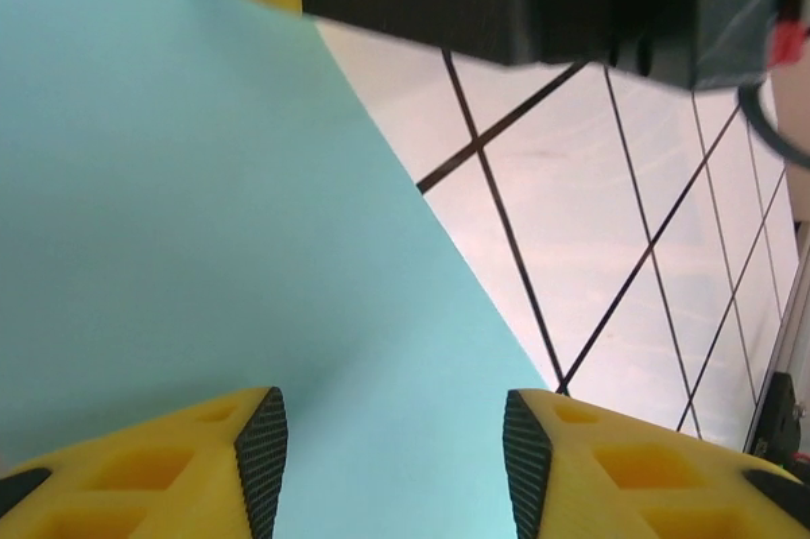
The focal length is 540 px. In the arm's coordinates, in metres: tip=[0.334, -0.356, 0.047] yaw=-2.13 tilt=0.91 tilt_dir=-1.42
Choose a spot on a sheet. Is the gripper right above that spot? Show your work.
Sheet: pixel (201, 229)
Going straight down, the gripper lands at: (283, 380)
Offset right in the picture ~ -0.019 m
Offset up in the picture ~ 0.033 m
Picture right, in the arm's axes = (cos(yaw), sin(yaw)) = (cos(-2.13), sin(-2.13)) = (-0.531, -0.848)
Picture up, in the arm's axes = (-sin(yaw), cos(yaw)) = (0.848, -0.531)
Move = offset right * picture right + offset up * picture up = -0.019 * (-0.531, -0.848) + 0.033 * (0.848, -0.531) = (0.038, -0.001) m
Target = tip + move = (0.334, -0.356) + (0.038, -0.001) = (0.372, -0.357) m
Length of the move = sqrt(0.038**2 + (-0.001)**2) = 0.038 m
Lined up (within 0.02 m)? 0.038 >= 0.02, so no
